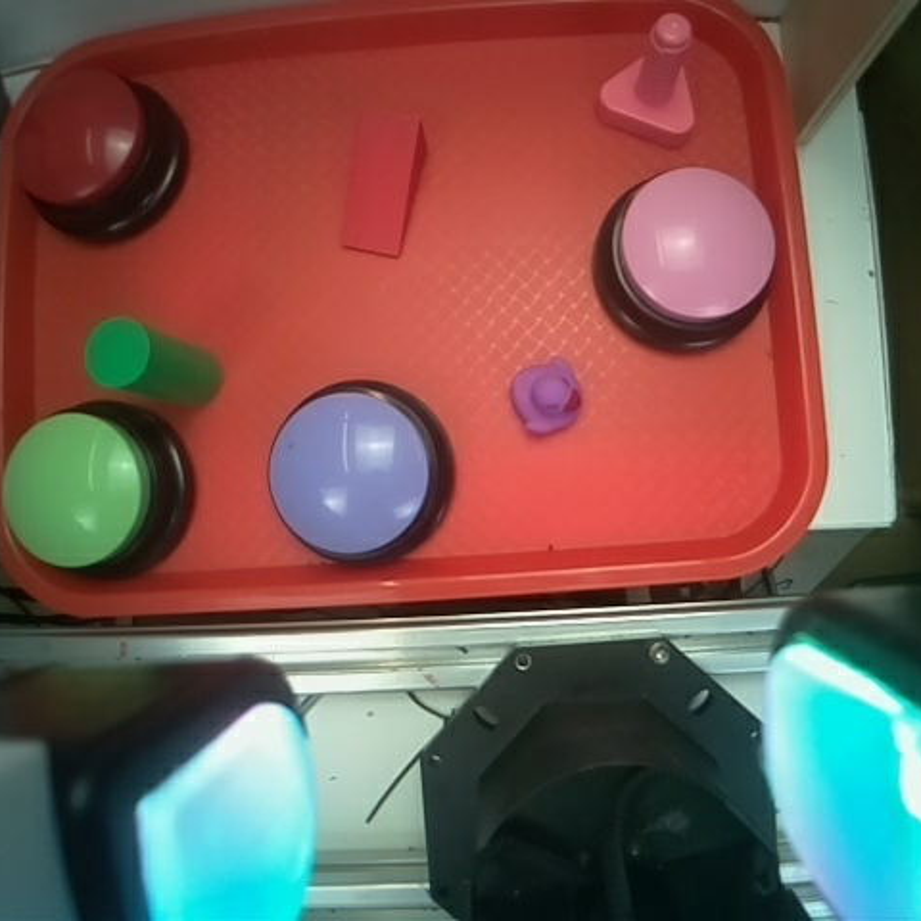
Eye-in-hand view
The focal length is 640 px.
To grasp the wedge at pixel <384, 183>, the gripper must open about 3.4 centimeters.
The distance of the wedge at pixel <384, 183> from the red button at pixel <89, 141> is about 14.3 centimeters.
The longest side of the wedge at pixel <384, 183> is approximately 7.1 centimeters.
